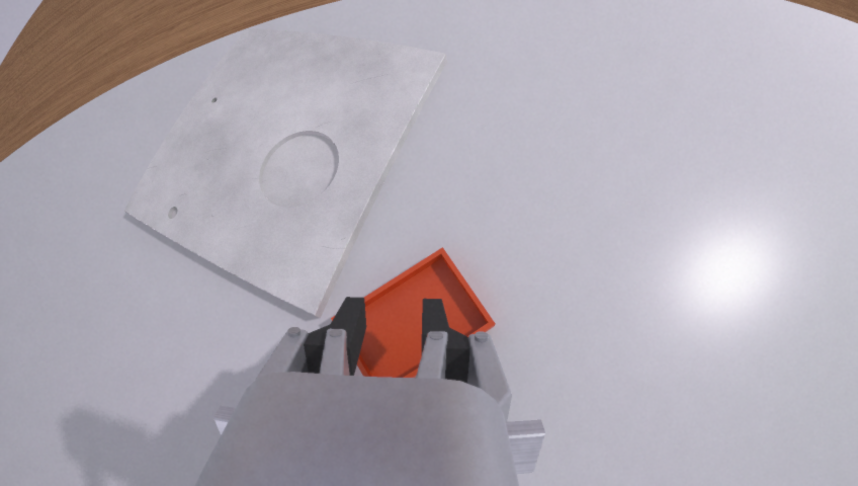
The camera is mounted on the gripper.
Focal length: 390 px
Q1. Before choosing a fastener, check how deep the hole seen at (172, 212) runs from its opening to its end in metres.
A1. 0.004 m

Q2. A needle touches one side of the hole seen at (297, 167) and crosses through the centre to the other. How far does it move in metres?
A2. 0.054 m

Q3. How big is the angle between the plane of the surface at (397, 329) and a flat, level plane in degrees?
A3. 0°

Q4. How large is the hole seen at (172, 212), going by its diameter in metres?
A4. 0.009 m

